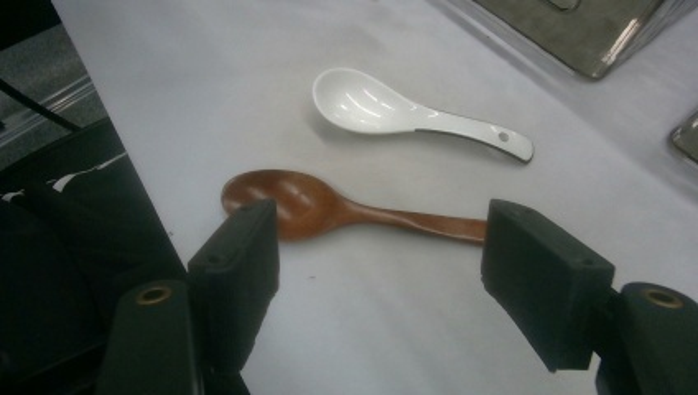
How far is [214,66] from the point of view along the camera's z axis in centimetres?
26.4

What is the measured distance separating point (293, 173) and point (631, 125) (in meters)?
0.202

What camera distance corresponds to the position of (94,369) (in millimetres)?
210

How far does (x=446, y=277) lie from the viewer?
18.7 centimetres

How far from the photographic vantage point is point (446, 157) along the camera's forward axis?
0.215m

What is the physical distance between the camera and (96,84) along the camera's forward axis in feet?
0.884

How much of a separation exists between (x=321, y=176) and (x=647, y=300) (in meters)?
0.173

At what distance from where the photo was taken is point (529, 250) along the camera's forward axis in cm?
7.9

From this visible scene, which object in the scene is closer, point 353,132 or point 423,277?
point 423,277

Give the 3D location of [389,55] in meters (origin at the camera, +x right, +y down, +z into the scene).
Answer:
(0.029, -0.101, 0.252)

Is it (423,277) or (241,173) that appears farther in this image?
(241,173)

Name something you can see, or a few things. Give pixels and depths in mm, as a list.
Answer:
- white ceramic spoon [379,107]: 219 mm
- brown wooden spoon [288,201]: 194 mm

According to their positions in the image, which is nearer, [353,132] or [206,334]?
[206,334]

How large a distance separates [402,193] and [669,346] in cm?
15.9

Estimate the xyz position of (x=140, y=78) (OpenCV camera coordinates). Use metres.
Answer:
(-0.156, -0.090, 0.267)

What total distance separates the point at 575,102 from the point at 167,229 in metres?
0.262

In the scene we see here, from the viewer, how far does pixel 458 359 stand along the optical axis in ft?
0.560

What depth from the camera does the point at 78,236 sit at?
26.4cm
